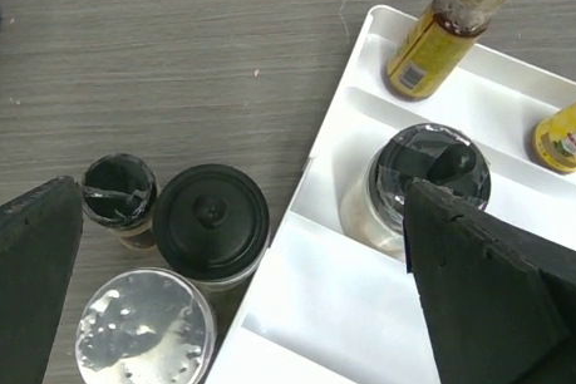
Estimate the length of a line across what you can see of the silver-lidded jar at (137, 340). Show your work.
Actual size ≈ 5.8 cm
Edge pixels: (75, 340), (215, 340)
Size in the image = 215 − 75 = 140 px
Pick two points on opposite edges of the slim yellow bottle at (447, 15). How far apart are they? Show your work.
Actual size ≈ 3.5 cm
Edge pixels: (431, 3), (477, 38)
Size in the image = √((477 − 431)² + (38 − 3)²) = 58 px
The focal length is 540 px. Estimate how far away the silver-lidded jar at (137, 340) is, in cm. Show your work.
Depth = focal length × actual size ÷ size in the image = 540 × 5.8 ÷ 140 = 22.4 cm
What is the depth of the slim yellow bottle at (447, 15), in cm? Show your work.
Depth = focal length × actual size ÷ size in the image = 540 × 3.5 ÷ 58 = 32.6 cm
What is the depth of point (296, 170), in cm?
40.7
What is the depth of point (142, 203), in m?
0.287
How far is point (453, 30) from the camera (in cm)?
33.1
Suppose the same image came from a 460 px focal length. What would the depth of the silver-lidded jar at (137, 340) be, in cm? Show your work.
Depth = focal length × actual size ÷ size in the image = 460 × 5.8 ÷ 140 = 19.1 cm
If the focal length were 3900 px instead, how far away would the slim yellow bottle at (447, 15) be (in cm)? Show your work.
Depth = focal length × actual size ÷ size in the image = 3900 × 3.5 ÷ 58 = 235.3 cm
